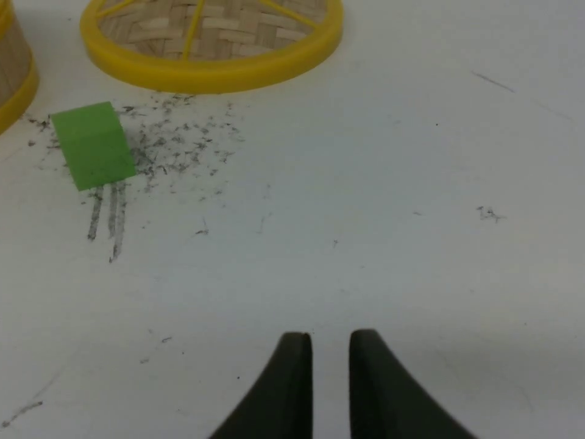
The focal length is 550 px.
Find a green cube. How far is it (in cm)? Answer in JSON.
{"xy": [90, 132], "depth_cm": 31.4}
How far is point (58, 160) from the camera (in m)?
0.351
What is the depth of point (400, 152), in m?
0.351
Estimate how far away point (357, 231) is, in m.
0.302
